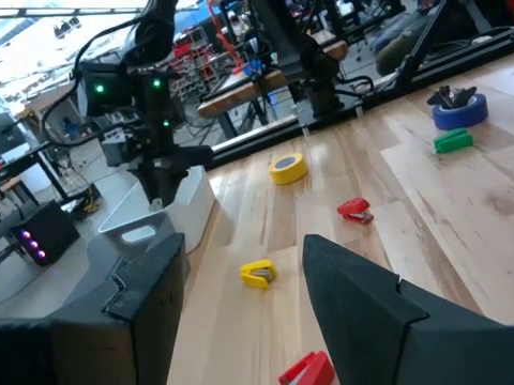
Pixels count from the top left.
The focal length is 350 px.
**If the photo were rotated 180 degrees, would the yellow roll at (286,169) be to the left or right of the blue tape roll at (459,118)?**
right

**If the image were cropped to keep only x < width / 2, would the blue tape roll at (459,118) be cut out?**
yes

